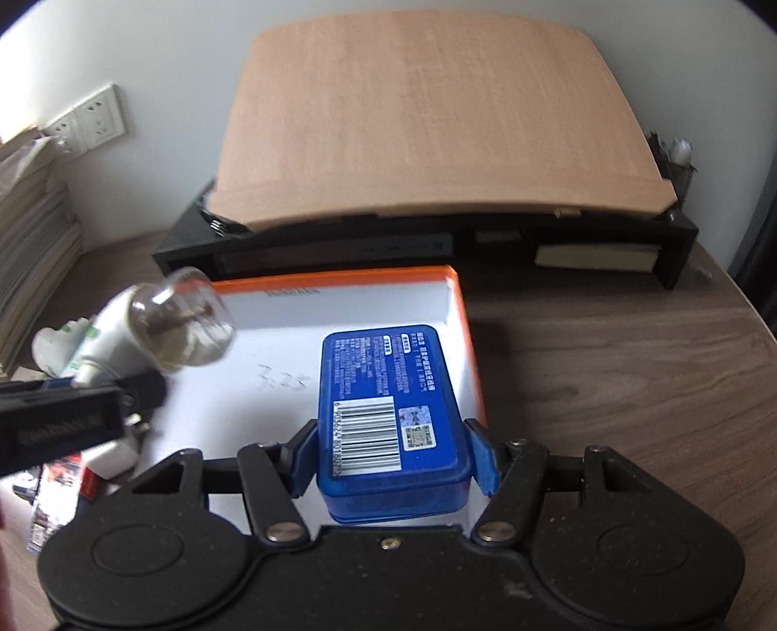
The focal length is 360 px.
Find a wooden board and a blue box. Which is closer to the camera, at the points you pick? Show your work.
Wooden board: pixel (400, 112), depth: about 24.8 cm
Blue box: pixel (395, 456), depth: about 11.4 cm
Compare the depths: 11.4 < 24.8
Closer to the camera: blue box
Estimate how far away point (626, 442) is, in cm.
19.2
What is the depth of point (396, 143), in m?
0.244
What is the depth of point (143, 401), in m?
0.150
